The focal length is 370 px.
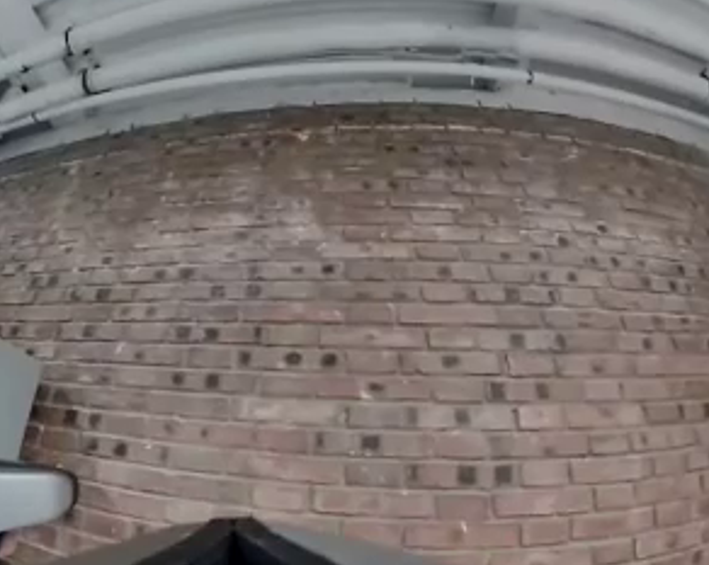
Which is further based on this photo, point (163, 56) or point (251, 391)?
point (163, 56)

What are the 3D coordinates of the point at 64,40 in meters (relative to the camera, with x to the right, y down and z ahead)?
(-0.897, -0.894, 0.896)

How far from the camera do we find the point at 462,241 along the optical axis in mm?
1018

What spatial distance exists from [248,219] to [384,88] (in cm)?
82.3

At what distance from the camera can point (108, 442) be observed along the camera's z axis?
64.6 centimetres

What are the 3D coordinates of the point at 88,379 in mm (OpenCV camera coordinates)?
(-650, 233, 722)

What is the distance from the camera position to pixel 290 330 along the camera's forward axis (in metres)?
0.840

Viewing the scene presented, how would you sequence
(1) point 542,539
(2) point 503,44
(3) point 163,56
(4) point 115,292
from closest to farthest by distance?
(1) point 542,539 → (4) point 115,292 → (3) point 163,56 → (2) point 503,44

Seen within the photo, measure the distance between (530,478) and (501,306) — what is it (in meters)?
0.394

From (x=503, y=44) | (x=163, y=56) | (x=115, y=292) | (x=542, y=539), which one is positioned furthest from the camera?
(x=503, y=44)

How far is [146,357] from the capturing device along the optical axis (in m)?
0.770

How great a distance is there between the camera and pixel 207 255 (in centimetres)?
94.3

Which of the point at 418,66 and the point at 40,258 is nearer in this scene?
the point at 40,258

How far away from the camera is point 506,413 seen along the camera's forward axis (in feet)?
2.556

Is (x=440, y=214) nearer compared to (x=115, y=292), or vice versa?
(x=115, y=292)

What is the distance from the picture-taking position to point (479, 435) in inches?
29.49

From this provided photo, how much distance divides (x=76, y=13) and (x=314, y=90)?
1081 millimetres

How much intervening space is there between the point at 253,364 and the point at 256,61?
1.027m

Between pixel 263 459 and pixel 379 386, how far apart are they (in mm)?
293

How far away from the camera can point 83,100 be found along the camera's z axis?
106.9 centimetres

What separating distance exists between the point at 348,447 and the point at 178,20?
52.21 inches

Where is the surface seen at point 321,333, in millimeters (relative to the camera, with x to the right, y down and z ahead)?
(-72, 116, 842)

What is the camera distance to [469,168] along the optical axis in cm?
118.2
